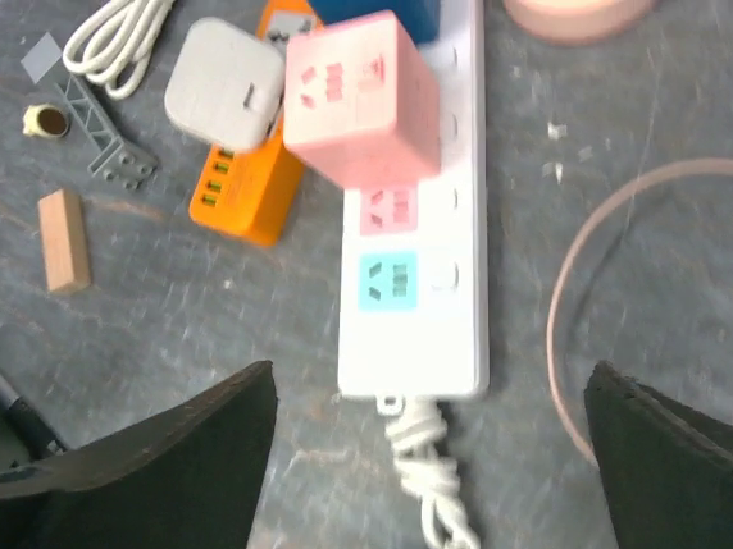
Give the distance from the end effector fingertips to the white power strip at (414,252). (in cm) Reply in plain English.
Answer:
The white power strip at (414,252) is located 15.5 cm from the end effector's fingertips.
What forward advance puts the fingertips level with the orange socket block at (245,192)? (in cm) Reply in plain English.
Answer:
To be level with the orange socket block at (245,192), the gripper must still advance 18.5 cm.
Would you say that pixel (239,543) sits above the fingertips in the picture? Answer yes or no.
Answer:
No.
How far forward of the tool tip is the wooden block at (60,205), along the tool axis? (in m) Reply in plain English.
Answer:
The forward distance from the fingertips along the gripper's pointing direction to the wooden block at (60,205) is 0.233 m.
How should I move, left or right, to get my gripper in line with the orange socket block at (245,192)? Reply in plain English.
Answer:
To center on the orange socket block at (245,192), the arm must translate left.
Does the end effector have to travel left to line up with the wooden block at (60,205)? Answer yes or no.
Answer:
yes
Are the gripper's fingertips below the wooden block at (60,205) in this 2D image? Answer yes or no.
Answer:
Yes.
